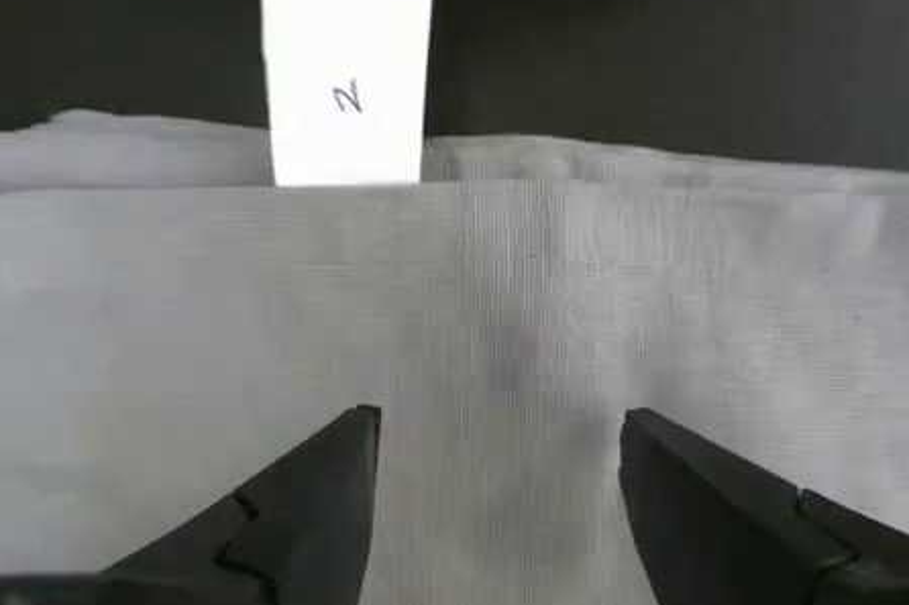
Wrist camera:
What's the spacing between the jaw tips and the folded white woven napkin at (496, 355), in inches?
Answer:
0.9
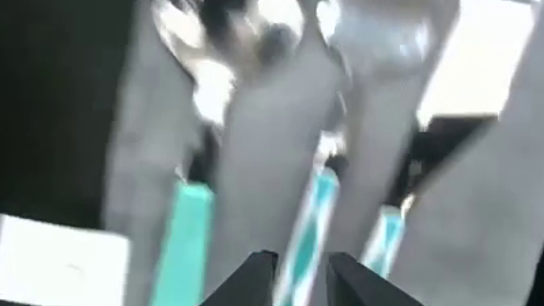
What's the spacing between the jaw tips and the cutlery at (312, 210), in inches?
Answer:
1.0
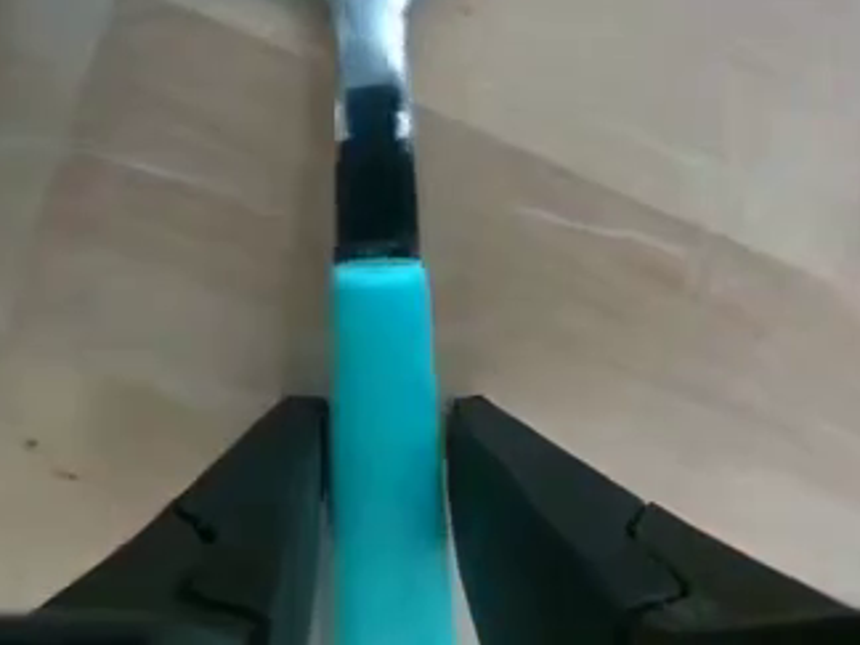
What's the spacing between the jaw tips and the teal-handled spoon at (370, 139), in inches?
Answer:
1.6
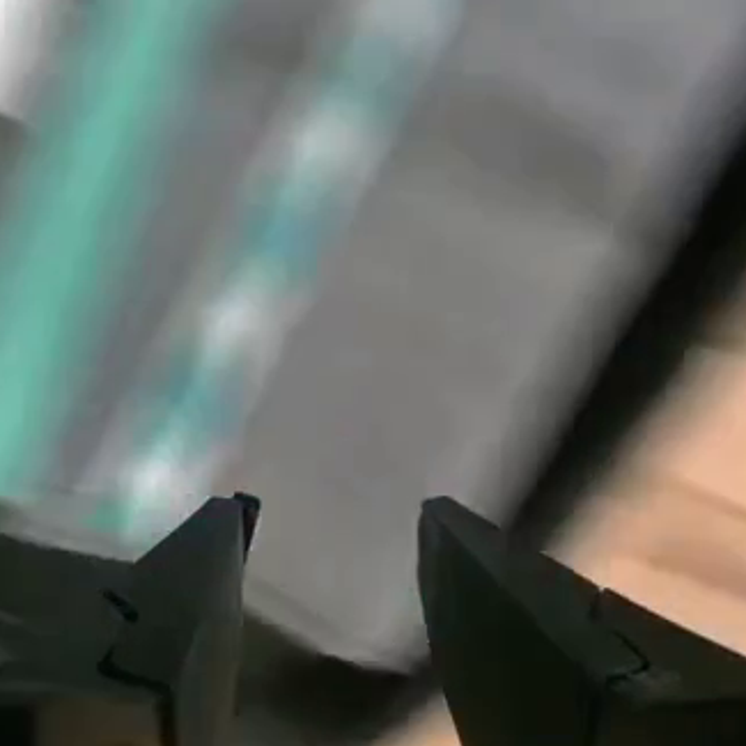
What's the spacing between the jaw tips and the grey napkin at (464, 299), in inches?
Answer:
2.9
